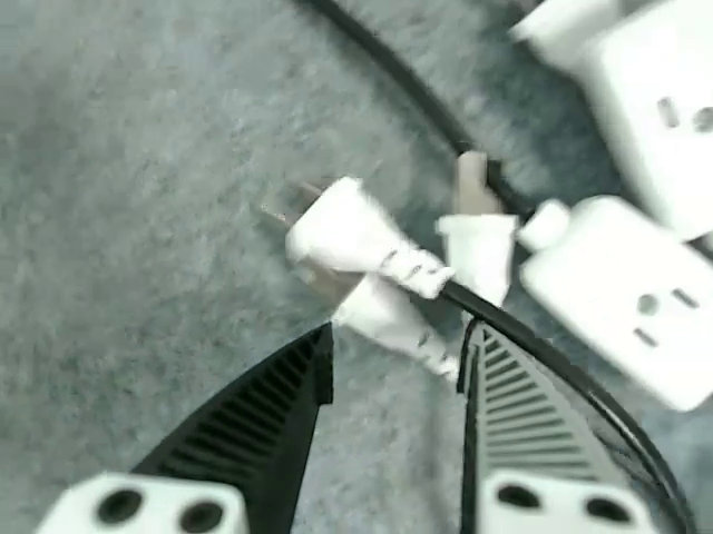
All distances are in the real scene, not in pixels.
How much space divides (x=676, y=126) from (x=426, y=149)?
0.06 metres

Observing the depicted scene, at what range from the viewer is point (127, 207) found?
157 millimetres

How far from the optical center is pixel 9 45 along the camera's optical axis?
15.7 centimetres

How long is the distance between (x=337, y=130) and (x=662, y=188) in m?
0.08

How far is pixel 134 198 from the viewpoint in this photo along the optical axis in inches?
6.15

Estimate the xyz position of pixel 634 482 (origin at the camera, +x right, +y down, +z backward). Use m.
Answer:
(0.075, 0.058, -0.136)

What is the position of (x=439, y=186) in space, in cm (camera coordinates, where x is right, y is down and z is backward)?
(2.3, -2.2, -13.8)

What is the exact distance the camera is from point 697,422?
0.13 m

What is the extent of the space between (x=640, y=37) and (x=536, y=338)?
67mm

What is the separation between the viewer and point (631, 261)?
11.3 centimetres

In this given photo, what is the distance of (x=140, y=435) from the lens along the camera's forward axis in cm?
16.8

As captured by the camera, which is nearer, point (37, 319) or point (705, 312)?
point (705, 312)

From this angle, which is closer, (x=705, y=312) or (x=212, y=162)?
(x=705, y=312)

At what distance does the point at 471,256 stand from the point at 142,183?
10.2 cm

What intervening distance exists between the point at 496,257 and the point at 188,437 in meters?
0.08

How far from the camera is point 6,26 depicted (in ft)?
0.51

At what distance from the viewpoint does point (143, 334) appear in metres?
0.16

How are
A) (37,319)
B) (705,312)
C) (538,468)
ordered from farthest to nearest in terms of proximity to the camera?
(37,319) > (705,312) > (538,468)

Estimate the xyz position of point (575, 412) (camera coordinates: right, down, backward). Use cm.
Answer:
(4.0, 2.7, -9.3)

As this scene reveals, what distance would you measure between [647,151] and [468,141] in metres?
0.04

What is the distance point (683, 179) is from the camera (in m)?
0.11

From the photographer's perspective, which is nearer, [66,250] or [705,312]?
[705,312]

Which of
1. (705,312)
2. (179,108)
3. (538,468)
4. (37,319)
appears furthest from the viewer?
(37,319)
